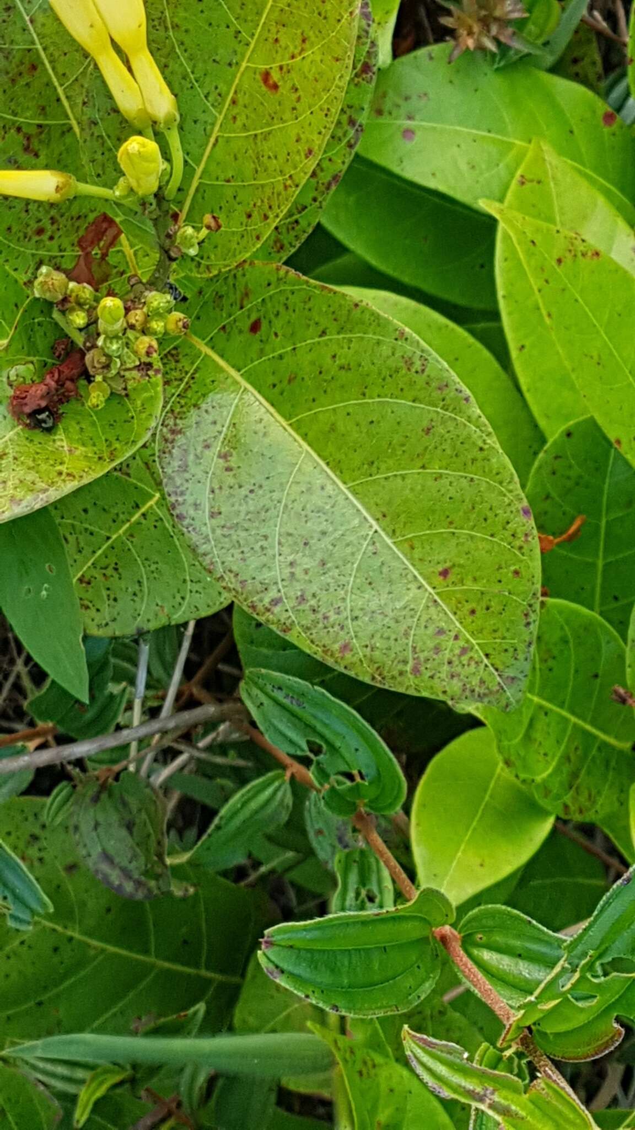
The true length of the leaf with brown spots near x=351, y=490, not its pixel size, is 13 cm.
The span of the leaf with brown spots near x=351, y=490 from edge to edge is 8 cm.
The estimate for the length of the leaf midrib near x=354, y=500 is 12 cm.
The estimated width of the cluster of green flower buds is 3 cm.
